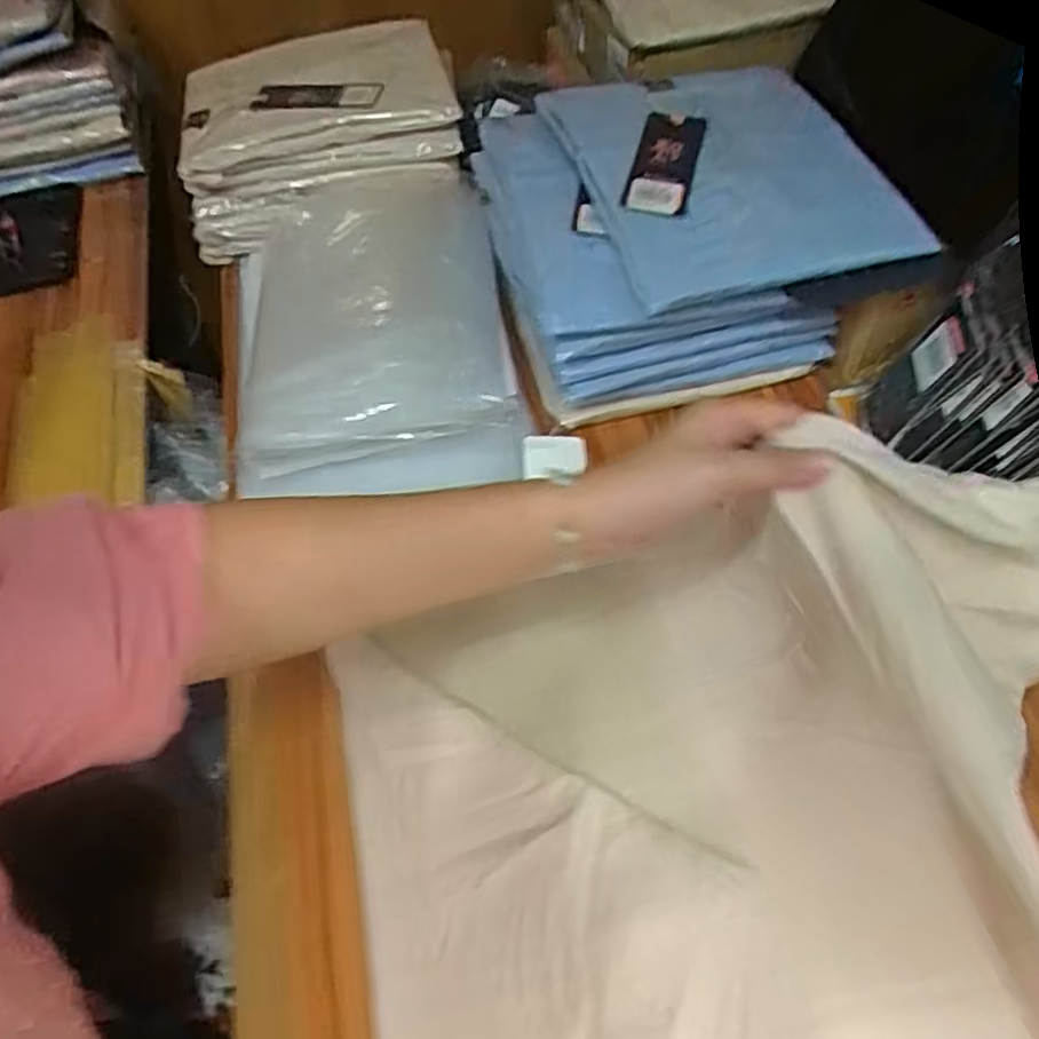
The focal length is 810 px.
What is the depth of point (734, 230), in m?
0.57
